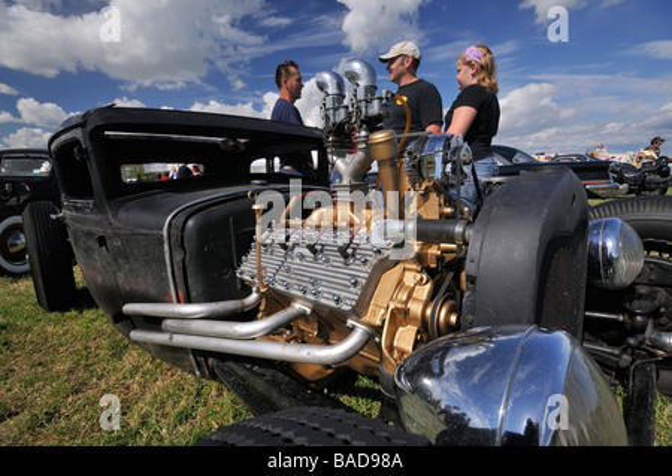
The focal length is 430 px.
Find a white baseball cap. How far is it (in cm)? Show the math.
Position in the image: (400, 51)
Opposite edges: (378, 57), (417, 48)
Span in the image = sqrt((417 - 378)^2 + (57 - 48)^2) = 40 px
Actual span: about 23.3 cm
Depth = focal length * actual span / span in the image = 430 * 23.3 / 40 = 250.5 cm
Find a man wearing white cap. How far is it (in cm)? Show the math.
Position in the image: (411, 93)
Opposite edges: (397, 44), (423, 132)
Span in the image = sqrt((423 - 397)^2 + (132 - 44)^2) = 92 px
Actual span: about 53.0 cm
Depth = focal length * actual span / span in the image = 430 * 53.0 / 92 = 247.7 cm
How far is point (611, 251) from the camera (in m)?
1.599
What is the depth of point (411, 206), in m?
1.656
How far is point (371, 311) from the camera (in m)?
1.468
